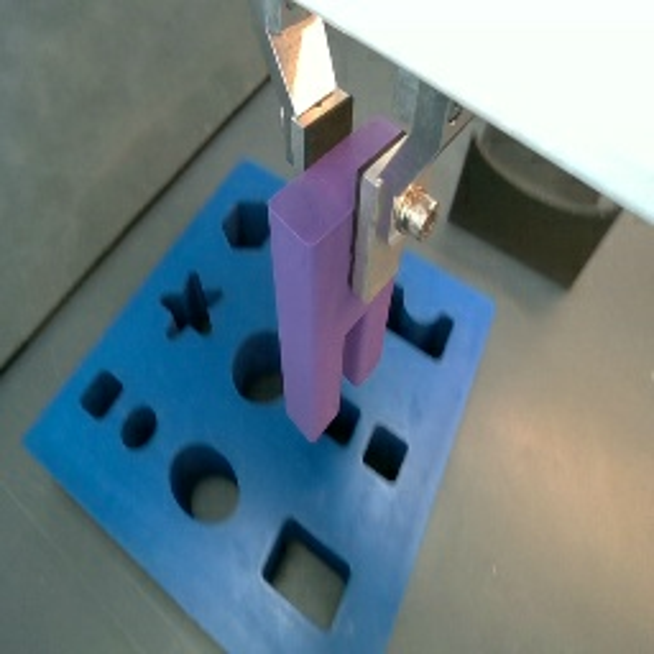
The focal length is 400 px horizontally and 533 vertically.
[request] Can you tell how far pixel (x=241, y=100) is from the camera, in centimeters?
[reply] about 46.3cm
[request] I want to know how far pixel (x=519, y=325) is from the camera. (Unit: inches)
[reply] about 13.5in
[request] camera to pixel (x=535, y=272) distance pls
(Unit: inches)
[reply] about 14.4in
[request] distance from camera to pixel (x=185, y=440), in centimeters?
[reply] about 24.7cm
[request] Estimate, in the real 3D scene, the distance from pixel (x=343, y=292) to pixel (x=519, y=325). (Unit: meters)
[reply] about 0.251m
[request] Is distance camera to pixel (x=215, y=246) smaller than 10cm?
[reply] no
